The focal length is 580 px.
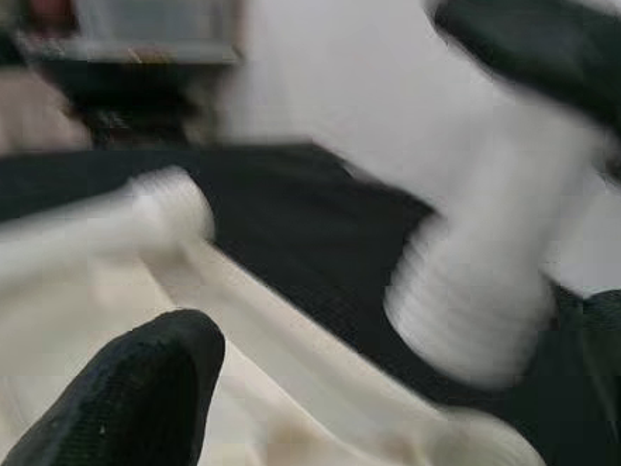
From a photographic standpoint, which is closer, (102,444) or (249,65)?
(102,444)

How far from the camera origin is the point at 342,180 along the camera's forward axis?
77.1 cm

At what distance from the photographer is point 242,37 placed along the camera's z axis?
1041 mm

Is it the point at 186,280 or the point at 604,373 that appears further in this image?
the point at 186,280

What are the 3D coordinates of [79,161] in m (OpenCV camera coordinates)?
(-0.319, -0.099, 0.844)

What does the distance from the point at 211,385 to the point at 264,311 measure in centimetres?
27.0

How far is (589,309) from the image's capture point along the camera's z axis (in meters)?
0.09

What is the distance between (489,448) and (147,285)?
21.3 centimetres

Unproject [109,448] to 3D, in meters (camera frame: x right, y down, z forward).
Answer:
(-0.022, 0.024, 0.064)

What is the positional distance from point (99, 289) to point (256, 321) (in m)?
0.09

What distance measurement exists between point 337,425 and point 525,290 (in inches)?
5.49

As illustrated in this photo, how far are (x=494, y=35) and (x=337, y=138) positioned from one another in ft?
2.25

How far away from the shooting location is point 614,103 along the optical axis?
150 mm

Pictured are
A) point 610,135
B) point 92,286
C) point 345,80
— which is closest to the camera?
point 610,135

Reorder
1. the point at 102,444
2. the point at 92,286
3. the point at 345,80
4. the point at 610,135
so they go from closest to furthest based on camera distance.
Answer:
the point at 102,444
the point at 610,135
the point at 92,286
the point at 345,80

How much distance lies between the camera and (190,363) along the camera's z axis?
0.09m

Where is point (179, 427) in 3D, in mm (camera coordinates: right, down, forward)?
(-18, 27, 82)

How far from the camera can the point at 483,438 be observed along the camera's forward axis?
10.26 inches

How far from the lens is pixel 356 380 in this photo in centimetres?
31.0

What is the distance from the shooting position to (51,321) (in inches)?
12.35

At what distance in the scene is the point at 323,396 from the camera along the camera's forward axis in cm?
30.1

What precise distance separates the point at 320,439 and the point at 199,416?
0.20 meters

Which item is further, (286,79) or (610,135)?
(286,79)
